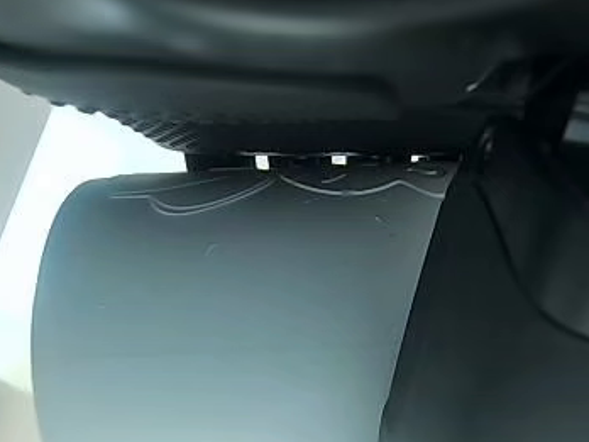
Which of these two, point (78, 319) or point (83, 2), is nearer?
point (83, 2)

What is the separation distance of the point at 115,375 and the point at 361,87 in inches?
2.60

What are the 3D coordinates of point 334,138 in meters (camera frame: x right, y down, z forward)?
(0.007, -0.014, 0.087)

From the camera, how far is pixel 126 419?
9.2 centimetres

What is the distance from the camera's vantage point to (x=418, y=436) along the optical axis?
0.069 meters

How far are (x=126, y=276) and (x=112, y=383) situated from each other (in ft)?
0.062

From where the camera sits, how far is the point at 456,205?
0.066 m

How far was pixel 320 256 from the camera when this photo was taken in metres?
0.086

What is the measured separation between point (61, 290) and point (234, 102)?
1.98 inches

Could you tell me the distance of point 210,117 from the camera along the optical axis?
74mm

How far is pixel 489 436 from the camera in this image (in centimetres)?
6.1

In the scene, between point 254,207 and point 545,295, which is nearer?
point 545,295

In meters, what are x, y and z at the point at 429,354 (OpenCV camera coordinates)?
(0.018, 0.018, 0.068)

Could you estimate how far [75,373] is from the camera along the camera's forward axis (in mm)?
93

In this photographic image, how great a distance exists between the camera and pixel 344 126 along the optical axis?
0.080m

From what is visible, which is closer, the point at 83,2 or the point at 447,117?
the point at 83,2

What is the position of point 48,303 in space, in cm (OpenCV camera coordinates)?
(-4.2, 1.5, 9.3)

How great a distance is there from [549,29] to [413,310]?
0.138 ft

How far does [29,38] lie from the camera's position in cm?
5.6

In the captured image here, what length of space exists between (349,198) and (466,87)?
3.5cm
